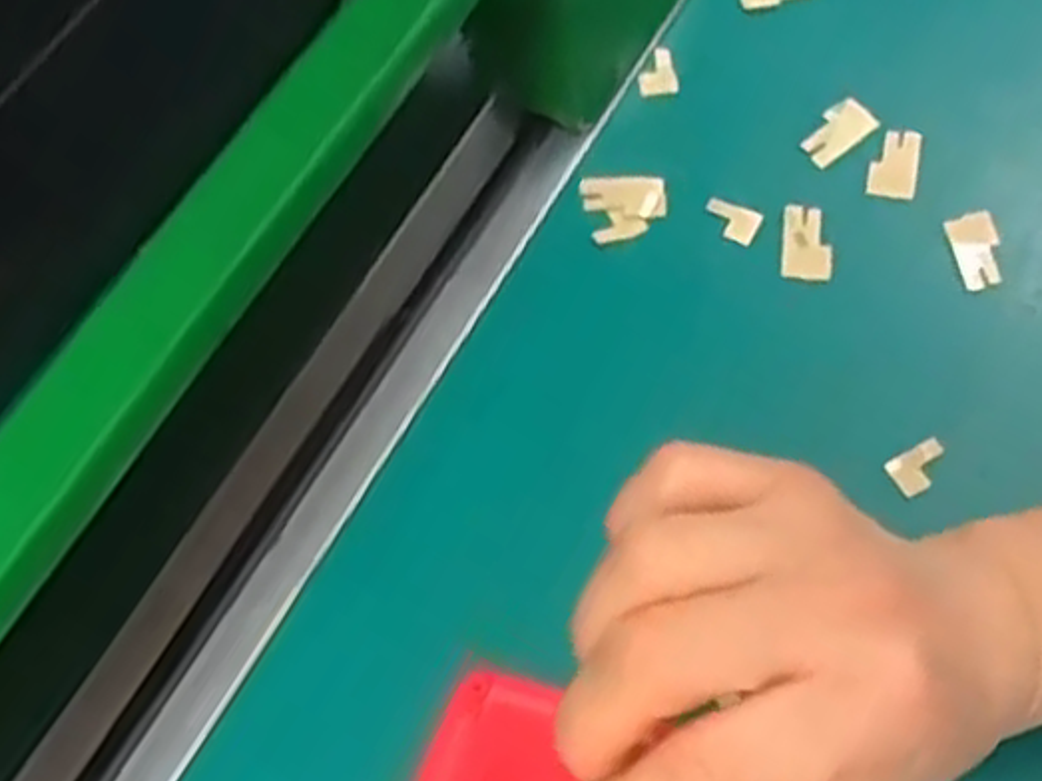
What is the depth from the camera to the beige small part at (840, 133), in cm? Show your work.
Edge pixels: (808, 158), (868, 108)
Actual size across the line of sight ≈ 2.6 cm
Size in the image = √((868 − 808)² + (158 − 108)²) = 78 px
Focal length ≈ 1240 px
Distance from the camera = focal length × actual size / size in the image = 1240 × 2.6 / 78 = 41.3 cm
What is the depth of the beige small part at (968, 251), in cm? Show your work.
Edge pixels: (965, 213), (991, 287)
Actual size across the line of sight ≈ 2.5 cm
Size in the image = √((991 − 965)² + (287 − 213)²) = 78 px
Distance from the camera = focal length × actual size / size in the image = 1240 × 2.5 / 78 = 39.7 cm
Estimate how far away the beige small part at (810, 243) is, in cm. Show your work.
Edge pixels: (806, 206), (806, 281)
Actual size across the line of sight ≈ 2.5 cm
Size in the image = 281 − 206 = 75 px
Distance from the camera = focal length × actual size / size in the image = 1240 × 2.5 / 75 = 41.3 cm
